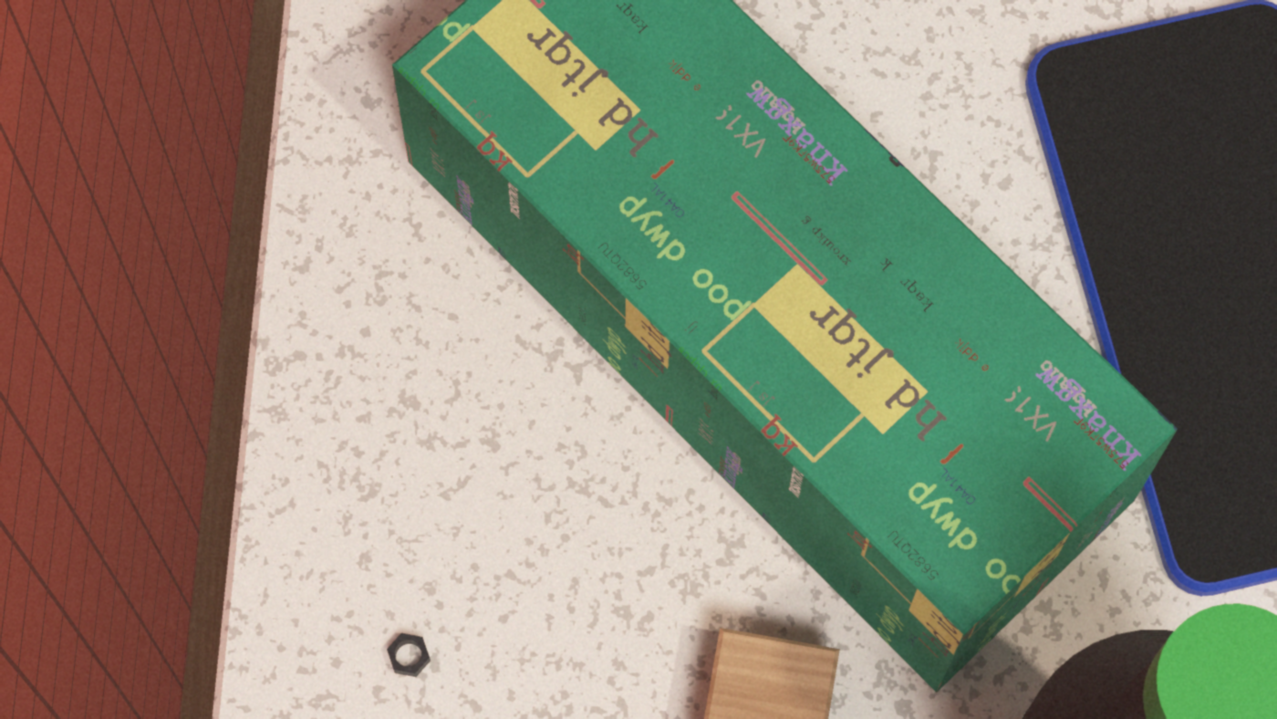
Prompt: Measure the nut near 401,642 to the box near 785,302, straight line. [inches] Digits only.
Response: 5.3

Prompt: Report the depth value at the box near 785,302. [inches] Digits only.
Response: 32.2

Prompt: please estimate depth for the nut near 401,642
[inches] Digits only.
Response: 34.0

Prompt: How far does the camera sit from the point at 701,36 in inches? Digits only.
Response: 33.0

